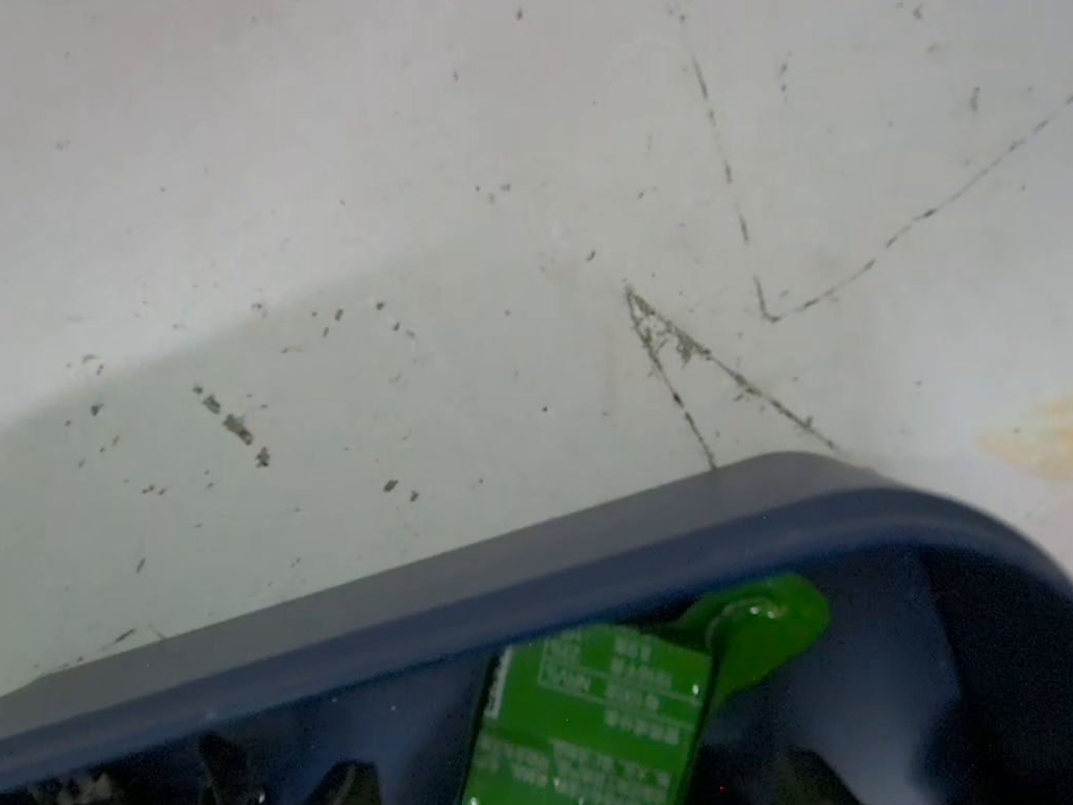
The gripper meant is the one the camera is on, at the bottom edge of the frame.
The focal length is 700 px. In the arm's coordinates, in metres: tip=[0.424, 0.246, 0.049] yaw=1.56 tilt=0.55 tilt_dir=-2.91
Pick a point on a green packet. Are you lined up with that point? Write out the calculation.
Green packet: at (585, 793)
Where the gripper would land: (581, 771)
Gap right in the picture ≈ 0.000 m
Gap up in the picture ≈ -0.003 m
Picture right, in the arm's axes = (cos(yaw), sin(yaw)) = (cos(1.56), sin(1.56)) = (0.011, 1.000)
Picture up, in the arm's axes = (-sin(yaw), cos(yaw)) = (-1.000, 0.011)
Move = gap right × picture right + gap up × picture up = 0.000 × (0.011, 1.000) + (-0.003) × (-1.000, 0.011) = (0.003, 0.000) m
Target = tip + move = (0.424, 0.246) + (0.003, 0.000) = (0.427, 0.246) m
Length of the move = √(0.003² + 0.000²) = 0.003 m
Lined up (within 0.02 m)? 0.003 < 0.02, so yes
